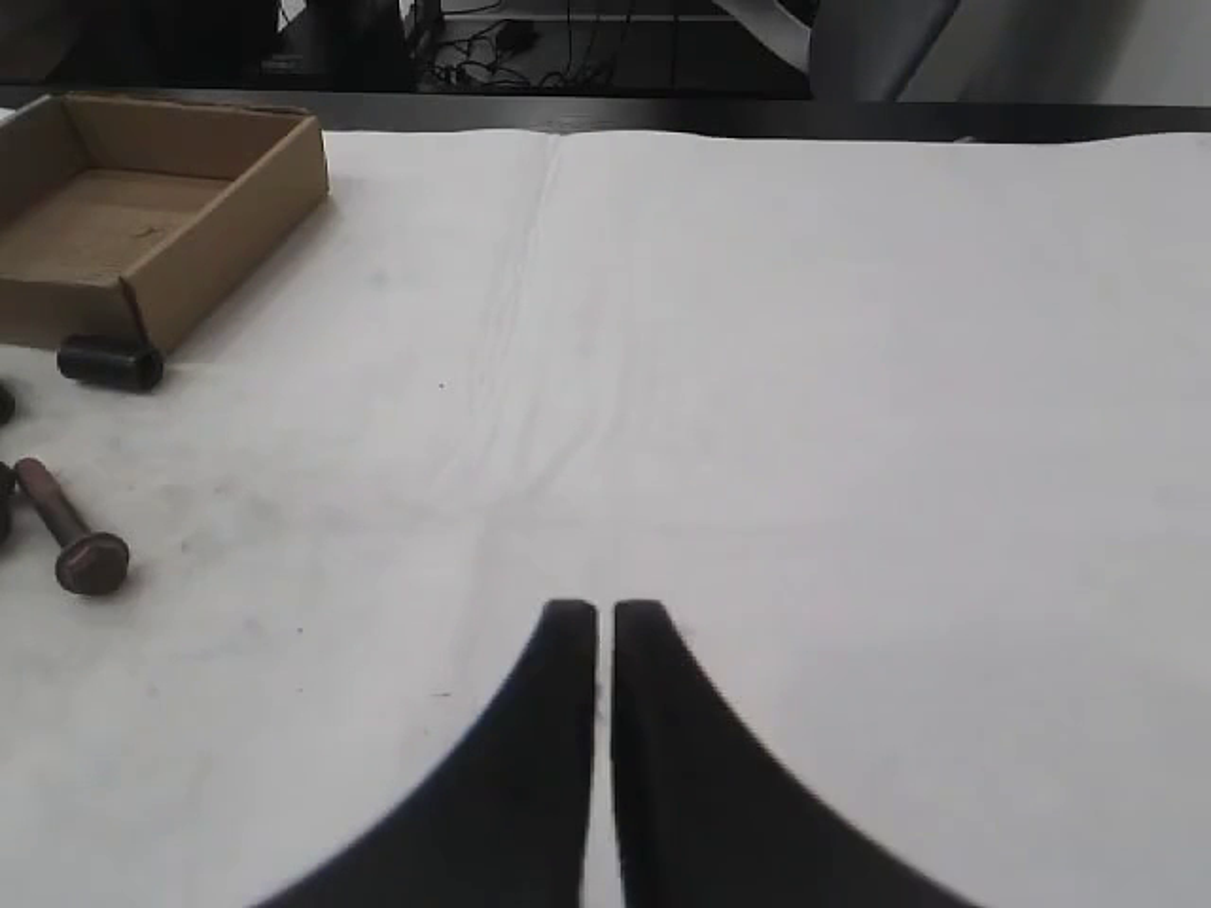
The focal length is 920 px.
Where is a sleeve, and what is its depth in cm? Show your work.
Pixel: (106, 362)
Endpoints: (108, 388), (113, 339)
Apparent span = sqrt((113 - 108)^2 + (388 - 339)^2) = 49 px
True span: about 1.9 cm
Depth = focal length * true span / apparent span = 920 * 1.9 / 49 = 35.7 cm
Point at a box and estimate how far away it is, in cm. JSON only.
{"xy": [229, 199], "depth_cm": 39.9}
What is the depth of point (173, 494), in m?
0.316
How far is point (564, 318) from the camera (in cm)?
39.6
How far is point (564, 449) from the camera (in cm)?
33.4
